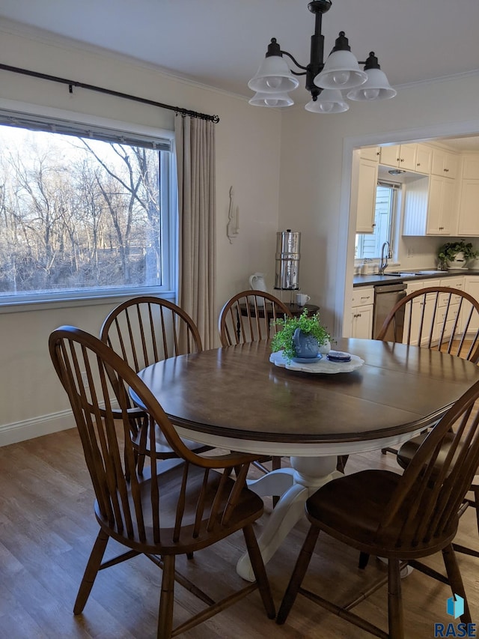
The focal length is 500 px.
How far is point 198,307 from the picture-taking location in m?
4.02

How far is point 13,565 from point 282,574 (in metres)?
1.08

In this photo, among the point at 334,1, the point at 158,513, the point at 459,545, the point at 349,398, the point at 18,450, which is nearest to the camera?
the point at 158,513

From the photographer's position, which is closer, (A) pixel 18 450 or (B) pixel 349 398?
(B) pixel 349 398

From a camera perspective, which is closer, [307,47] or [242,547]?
[242,547]

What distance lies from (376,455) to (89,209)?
8.26 feet

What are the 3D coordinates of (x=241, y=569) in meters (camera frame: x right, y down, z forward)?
(0.01, 0.98, 1.96)

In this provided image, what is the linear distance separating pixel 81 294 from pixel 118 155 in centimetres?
104

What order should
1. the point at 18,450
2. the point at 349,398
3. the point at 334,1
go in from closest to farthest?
the point at 349,398, the point at 334,1, the point at 18,450

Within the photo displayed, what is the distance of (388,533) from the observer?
4.86 ft

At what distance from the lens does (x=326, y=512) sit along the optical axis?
1.61m

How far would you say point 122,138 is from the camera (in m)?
3.56

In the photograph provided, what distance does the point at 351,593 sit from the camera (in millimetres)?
1886

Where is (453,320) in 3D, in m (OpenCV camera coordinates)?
(2.67, 0.02, 6.27)

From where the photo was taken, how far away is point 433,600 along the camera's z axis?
73.0 inches

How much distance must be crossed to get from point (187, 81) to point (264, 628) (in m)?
3.62

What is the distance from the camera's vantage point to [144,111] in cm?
364

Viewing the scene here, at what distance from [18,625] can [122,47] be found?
3182 mm

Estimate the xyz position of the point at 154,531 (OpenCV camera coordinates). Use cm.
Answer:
(-24, 59, 140)

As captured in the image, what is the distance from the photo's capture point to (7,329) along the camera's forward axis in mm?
3117

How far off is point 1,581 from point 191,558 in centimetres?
73

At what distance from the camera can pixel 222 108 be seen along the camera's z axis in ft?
13.7

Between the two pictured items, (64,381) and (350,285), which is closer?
(64,381)
